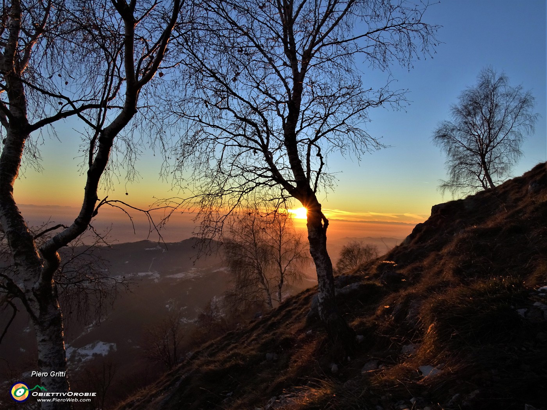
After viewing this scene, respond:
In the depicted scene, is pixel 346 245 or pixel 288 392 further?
pixel 346 245

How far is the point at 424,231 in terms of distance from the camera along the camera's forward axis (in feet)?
39.4

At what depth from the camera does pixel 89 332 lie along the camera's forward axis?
197ft

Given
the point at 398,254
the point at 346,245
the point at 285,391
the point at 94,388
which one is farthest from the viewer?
the point at 346,245

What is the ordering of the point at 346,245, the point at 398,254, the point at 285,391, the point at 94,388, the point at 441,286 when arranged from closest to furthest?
the point at 285,391 → the point at 441,286 → the point at 398,254 → the point at 94,388 → the point at 346,245

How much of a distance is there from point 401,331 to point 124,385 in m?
30.8

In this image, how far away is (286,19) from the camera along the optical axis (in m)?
4.83

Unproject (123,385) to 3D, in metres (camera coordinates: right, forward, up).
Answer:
(-14.54, 25.31, -17.50)

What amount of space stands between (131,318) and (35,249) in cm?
7292

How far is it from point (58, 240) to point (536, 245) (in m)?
8.10

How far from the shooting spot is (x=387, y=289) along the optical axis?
7.05 m

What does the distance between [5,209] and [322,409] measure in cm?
489

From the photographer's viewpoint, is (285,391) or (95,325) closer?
(285,391)

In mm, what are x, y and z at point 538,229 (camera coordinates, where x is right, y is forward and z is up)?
(5448, 5352, -501)

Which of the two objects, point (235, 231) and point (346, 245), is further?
point (346, 245)

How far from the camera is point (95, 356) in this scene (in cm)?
4962

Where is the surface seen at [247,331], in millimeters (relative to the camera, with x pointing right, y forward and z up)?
(-1118, 11219, -5437)

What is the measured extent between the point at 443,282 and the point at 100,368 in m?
38.1

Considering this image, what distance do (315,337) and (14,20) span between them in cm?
770

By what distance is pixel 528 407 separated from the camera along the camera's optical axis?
1742 millimetres

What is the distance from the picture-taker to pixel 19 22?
12.1ft

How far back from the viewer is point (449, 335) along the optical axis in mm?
2889

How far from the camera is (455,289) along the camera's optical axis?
3521 mm
